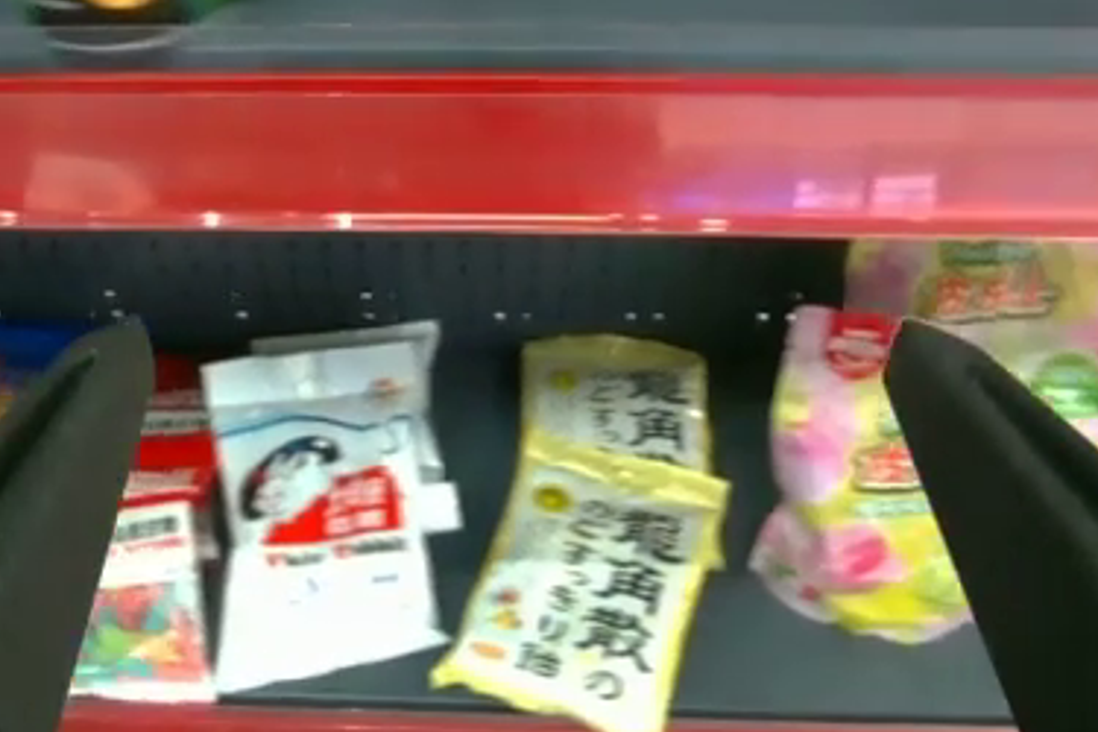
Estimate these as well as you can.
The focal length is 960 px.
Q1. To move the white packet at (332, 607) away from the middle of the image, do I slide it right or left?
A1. left

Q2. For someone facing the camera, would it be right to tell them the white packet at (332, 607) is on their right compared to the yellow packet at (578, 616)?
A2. yes

